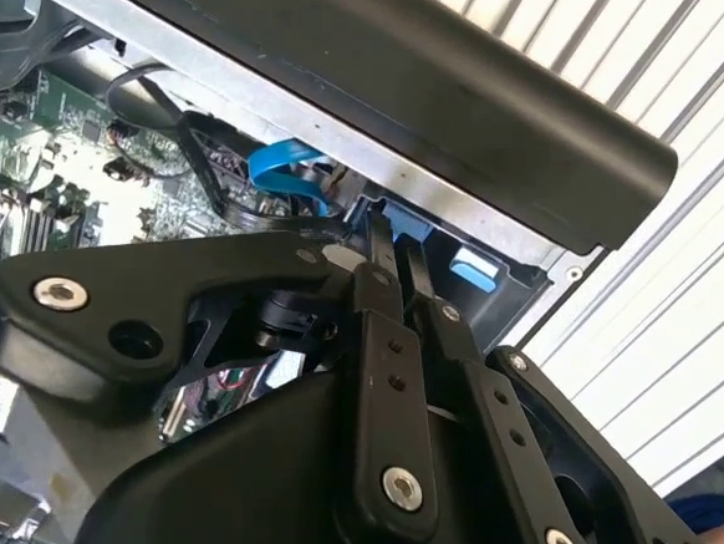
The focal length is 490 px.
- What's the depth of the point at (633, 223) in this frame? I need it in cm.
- Approximately 14.0 cm.
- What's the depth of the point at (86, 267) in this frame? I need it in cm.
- Approximately 7.7 cm.
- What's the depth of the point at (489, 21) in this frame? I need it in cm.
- Approximately 26.1 cm.
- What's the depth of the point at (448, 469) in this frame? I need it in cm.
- Approximately 8.2 cm.
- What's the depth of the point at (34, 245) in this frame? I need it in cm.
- Approximately 35.5 cm.
